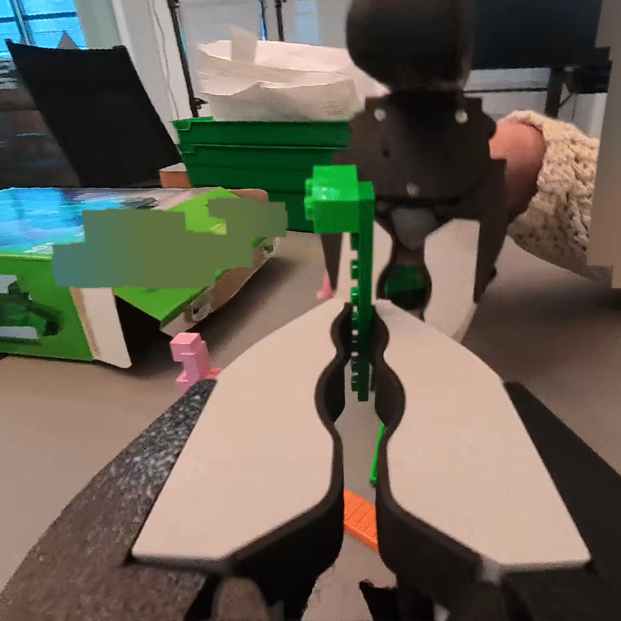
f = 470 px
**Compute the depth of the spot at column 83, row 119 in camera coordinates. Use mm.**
1283 millimetres

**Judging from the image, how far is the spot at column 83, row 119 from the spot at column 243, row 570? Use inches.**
56.5 inches

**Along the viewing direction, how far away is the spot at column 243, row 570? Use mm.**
62 millimetres

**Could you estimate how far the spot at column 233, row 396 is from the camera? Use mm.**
92 millimetres

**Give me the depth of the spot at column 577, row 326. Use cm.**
32.8 centimetres

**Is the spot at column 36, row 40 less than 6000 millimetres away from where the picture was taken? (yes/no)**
yes

